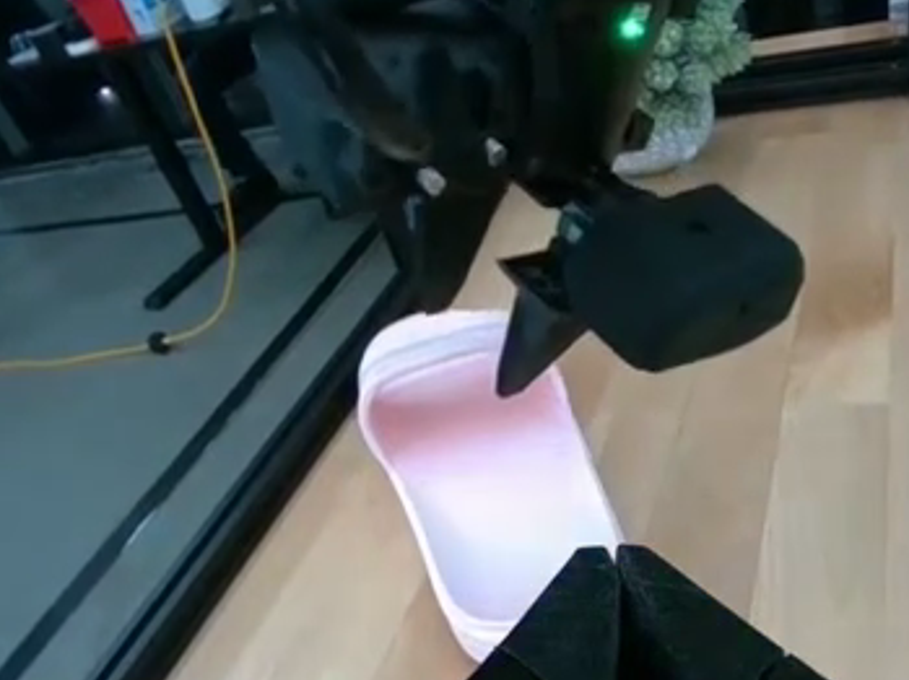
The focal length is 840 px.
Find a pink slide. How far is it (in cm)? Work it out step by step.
Location: (486, 458)
Edge pixels: (406, 505), (577, 429)
Size in pixels = sqrt((577 - 406)**2 + (505 - 429)**2) = 187 px
Physical size ~ 9.1 cm
Depth = focal length * physical size / size in pixels = 840 * 9.1 / 187 = 40.9 cm
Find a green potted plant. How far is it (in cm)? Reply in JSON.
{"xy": [699, 53], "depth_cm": 54.5}
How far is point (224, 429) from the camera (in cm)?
219.3
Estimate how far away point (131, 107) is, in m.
2.782
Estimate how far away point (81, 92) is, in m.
4.341
